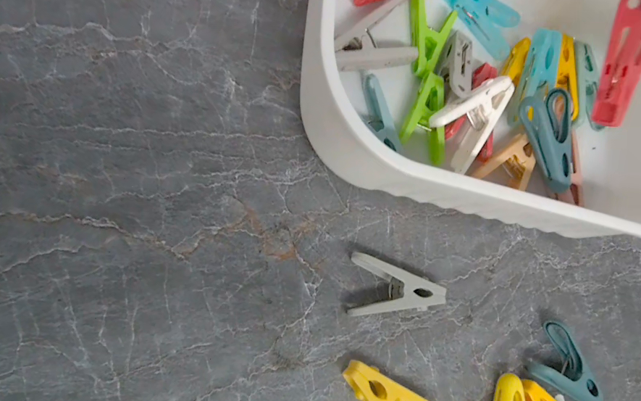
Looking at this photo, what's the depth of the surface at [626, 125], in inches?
It's about 12.6 inches away.
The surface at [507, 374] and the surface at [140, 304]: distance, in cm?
That's roughly 19.7 centimeters.
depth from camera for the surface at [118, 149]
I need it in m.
It's 0.218 meters away.
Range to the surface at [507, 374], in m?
Around 0.265 meters.
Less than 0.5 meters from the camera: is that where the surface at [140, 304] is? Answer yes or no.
yes
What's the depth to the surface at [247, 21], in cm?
25.6 centimeters from the camera.
